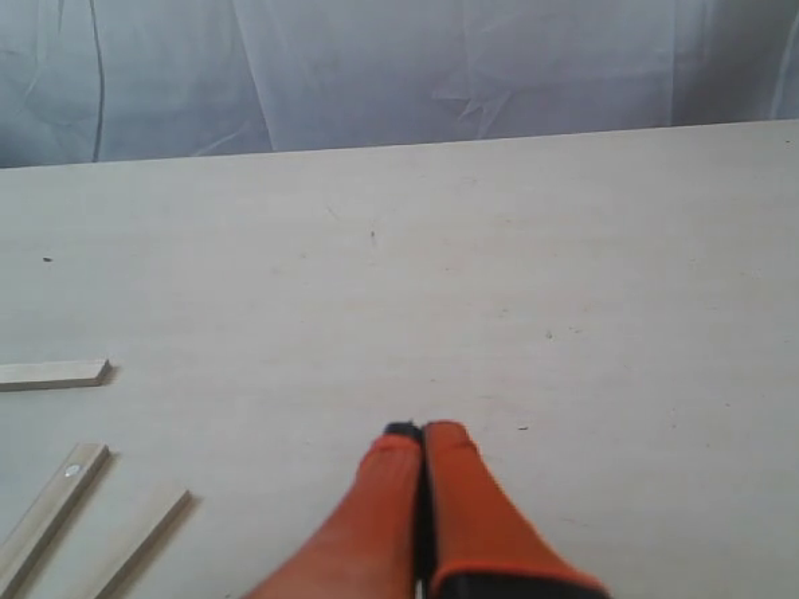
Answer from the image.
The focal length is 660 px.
What's the lateral misalignment of the wooden stick at <28, 540> relative to the jaws?
Left: 18.9 cm
Depth estimate for the wooden stick at <28, 540>, please.
32.0 cm
